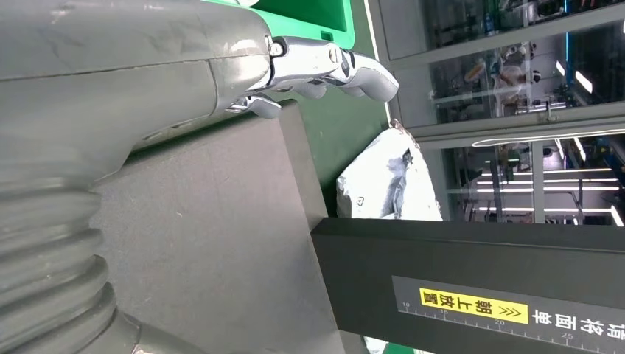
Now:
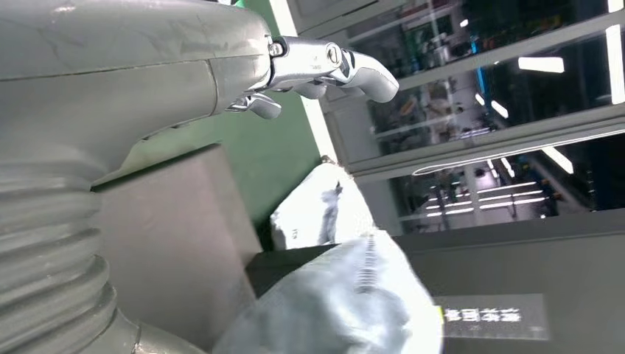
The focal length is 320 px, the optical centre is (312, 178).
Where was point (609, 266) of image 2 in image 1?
out of view
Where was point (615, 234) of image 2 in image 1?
out of view
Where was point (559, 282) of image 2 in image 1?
out of view
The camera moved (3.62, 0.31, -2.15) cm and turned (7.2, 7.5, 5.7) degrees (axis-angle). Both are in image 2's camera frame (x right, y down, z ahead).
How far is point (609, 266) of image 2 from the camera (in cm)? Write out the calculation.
In image 1: out of view, so can't triangulate
Depth by eye ≈ 21.8 cm
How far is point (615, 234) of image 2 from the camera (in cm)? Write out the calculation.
In image 1: out of view, so can't triangulate
Depth by eye ≈ 21.1 cm
